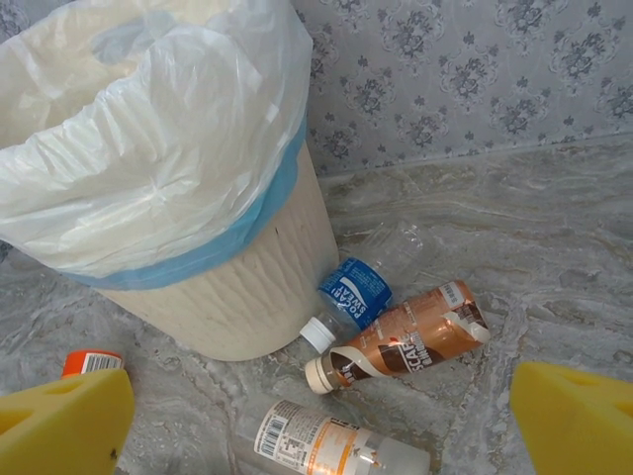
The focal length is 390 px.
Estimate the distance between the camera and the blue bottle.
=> 0.356 meters
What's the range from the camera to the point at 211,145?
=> 0.202 meters
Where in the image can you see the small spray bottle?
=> This photo doesn't show any small spray bottle.
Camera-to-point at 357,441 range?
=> 0.284 meters
